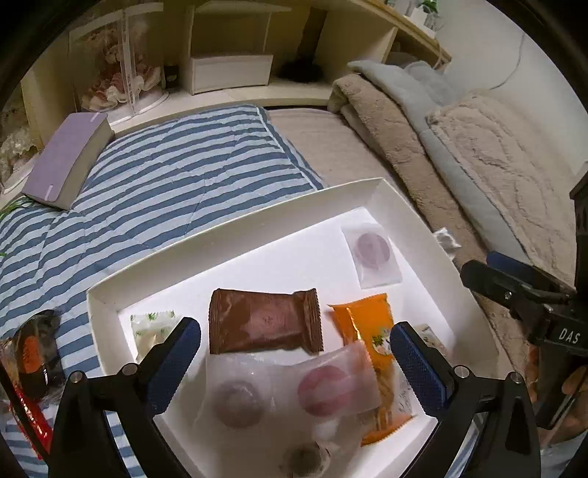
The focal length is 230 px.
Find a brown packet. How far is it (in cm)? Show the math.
Position in the image: (263, 320)
Edges: (208, 321), (321, 321)
Span in the image = 321 − 208 = 113 px
Actual span ≈ 7.6 cm
Distance = focal length × actual span ÷ span in the image = 230 × 7.6 ÷ 113 = 15.5 cm
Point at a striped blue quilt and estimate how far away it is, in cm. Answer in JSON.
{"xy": [165, 177], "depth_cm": 18.4}
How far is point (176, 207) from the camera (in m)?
0.175
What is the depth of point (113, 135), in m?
0.192
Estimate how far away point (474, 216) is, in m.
0.239
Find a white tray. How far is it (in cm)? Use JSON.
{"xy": [110, 298], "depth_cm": 12.0}
